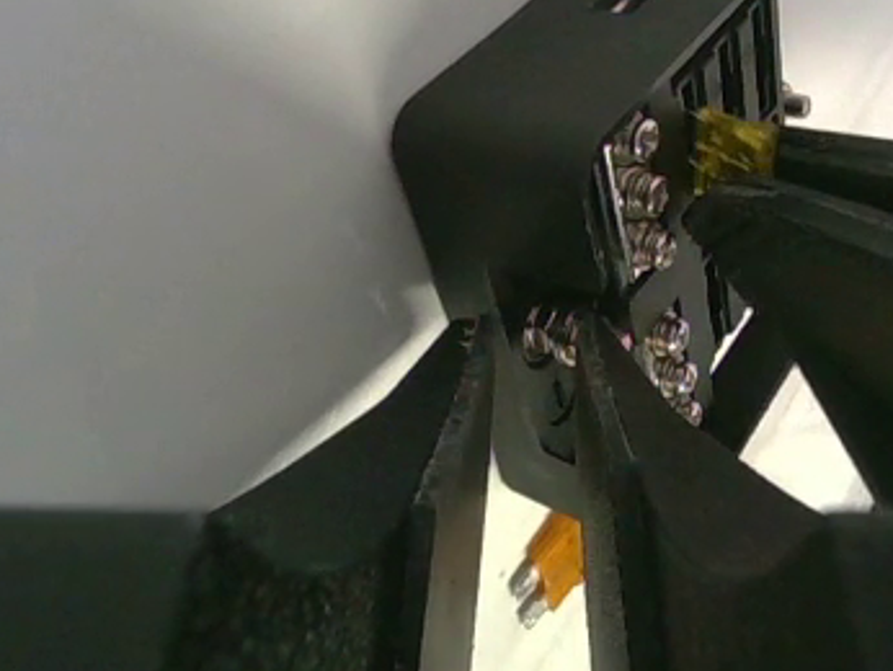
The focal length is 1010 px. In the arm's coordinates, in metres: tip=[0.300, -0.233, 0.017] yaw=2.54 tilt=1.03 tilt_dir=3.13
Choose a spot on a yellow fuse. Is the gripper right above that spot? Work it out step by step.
Yellow fuse: pixel (729, 150)
Spot straight below the gripper: (490, 329)
Error right in the image ≈ 0.038 m
Error up in the image ≈ 0.021 m
Image right, in the arm's axes = (cos(yaw), sin(yaw)) = (cos(2.54), sin(2.54)) = (-0.824, 0.566)
Image up, in the arm's axes = (-sin(yaw), cos(yaw)) = (-0.566, -0.824)
Move = error right × image right + error up × image up = 0.038 × (-0.824, 0.566) + 0.021 × (-0.566, -0.824) = (-0.043, 0.004) m
Target = tip + move = (0.300, -0.233) + (-0.043, 0.004) = (0.257, -0.229) m
Distance to move = √((-0.043)² + 0.004²) = 0.043 m
Lined up (within 0.02 m)? 0.043 ≥ 0.02, so no
